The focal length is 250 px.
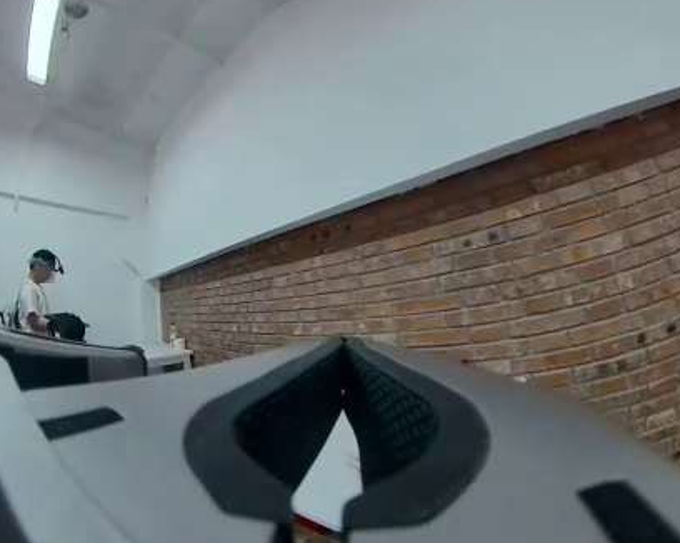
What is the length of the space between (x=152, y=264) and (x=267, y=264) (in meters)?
1.753

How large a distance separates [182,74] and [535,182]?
9.358ft

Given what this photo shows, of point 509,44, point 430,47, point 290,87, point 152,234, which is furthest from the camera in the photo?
point 152,234

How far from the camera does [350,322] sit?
104.7 centimetres

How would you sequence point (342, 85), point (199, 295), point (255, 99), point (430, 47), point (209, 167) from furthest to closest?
1. point (199, 295)
2. point (209, 167)
3. point (255, 99)
4. point (342, 85)
5. point (430, 47)

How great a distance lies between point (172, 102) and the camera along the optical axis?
2009 mm

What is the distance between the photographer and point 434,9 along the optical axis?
614 millimetres

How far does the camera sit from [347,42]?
85.9 cm

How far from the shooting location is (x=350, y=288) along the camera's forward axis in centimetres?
104.5

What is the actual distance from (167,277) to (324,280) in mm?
2077

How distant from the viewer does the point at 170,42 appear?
1.342 metres

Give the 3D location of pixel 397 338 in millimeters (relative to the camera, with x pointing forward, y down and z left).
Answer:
(930, 252, -209)

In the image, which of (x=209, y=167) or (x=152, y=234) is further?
(x=152, y=234)

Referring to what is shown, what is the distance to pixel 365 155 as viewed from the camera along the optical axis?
828mm

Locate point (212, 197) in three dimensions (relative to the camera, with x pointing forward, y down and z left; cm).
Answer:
(149.2, -45.7, 83.8)

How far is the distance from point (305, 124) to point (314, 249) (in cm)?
58.1

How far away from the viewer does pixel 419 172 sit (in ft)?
2.360

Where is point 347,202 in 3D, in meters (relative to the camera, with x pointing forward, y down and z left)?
(0.885, -0.249, -0.027)

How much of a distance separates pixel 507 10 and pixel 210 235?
184.7 cm

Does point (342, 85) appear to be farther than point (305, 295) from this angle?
No

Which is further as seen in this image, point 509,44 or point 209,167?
point 209,167

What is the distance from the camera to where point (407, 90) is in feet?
2.359

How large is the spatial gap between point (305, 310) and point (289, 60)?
136.3 centimetres
